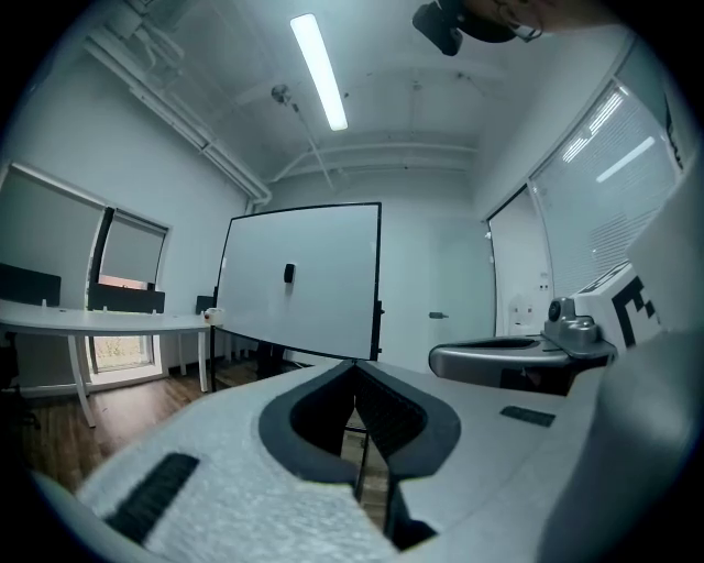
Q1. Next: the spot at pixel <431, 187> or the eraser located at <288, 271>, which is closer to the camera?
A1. The eraser located at <288, 271>.

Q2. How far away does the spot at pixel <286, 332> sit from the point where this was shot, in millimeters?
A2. The spot at pixel <286, 332> sits about 891 millimeters away.

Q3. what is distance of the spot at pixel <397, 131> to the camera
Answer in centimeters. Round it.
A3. Maybe 184 centimeters.

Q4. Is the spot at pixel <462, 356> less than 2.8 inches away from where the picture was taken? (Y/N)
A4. N.

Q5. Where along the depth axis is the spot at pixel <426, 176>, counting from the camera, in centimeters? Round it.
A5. Depth: 221 centimeters.

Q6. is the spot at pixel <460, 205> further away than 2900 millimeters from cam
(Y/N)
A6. N.

